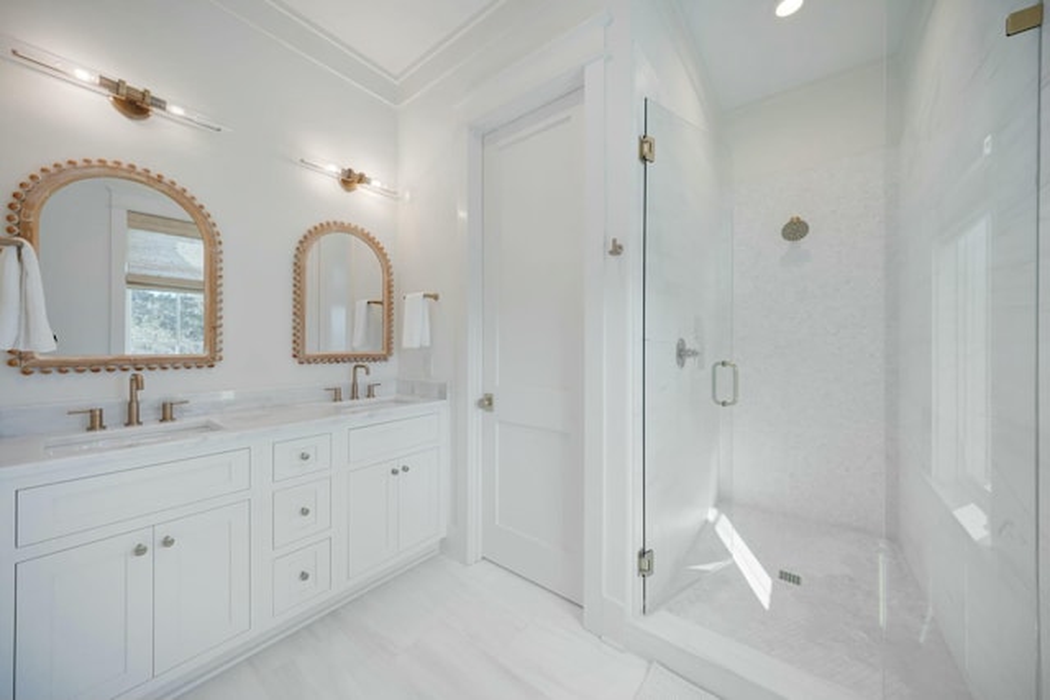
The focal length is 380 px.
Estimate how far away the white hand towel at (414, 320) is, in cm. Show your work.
Opposite edges: (416, 292), (416, 348)
Actual span: about 31.6 cm
Apparent span = 348 - 292 = 56 px
Depth = focal length * actual span / apparent span = 380 * 31.6 / 56 = 214.4 cm
